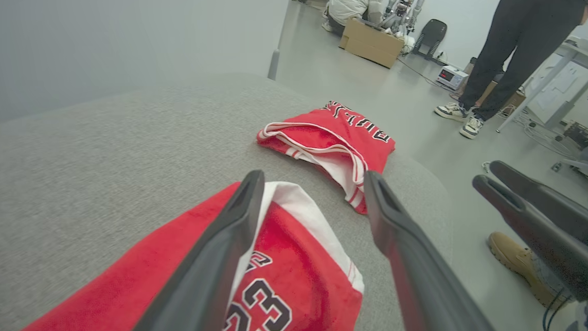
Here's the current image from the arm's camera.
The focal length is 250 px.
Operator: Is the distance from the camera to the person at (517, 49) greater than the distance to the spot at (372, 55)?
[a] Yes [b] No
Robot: b
